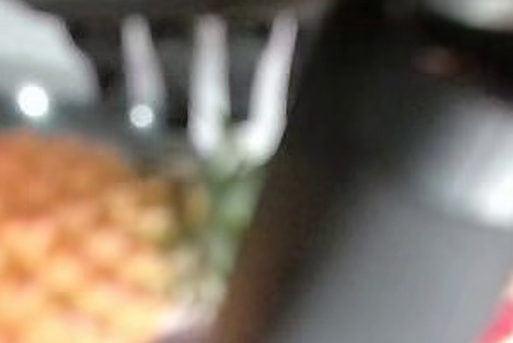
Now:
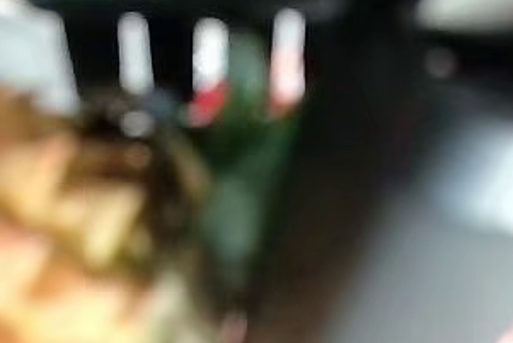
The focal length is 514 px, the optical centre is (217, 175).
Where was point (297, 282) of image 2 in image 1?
on the gripper
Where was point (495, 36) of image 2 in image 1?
on the gripper
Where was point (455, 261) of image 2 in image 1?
on the gripper
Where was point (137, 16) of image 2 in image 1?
on the gripper
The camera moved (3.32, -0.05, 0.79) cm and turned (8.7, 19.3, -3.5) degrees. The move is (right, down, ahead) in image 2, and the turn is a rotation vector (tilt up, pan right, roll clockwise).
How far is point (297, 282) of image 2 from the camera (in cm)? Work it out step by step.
Match in image 1: it moves with the camera, so can't triangulate
Estimated depth ≈ 6.4 cm
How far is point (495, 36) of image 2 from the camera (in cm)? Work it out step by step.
Match in image 1: it moves with the camera, so can't triangulate
Estimated depth ≈ 4.2 cm
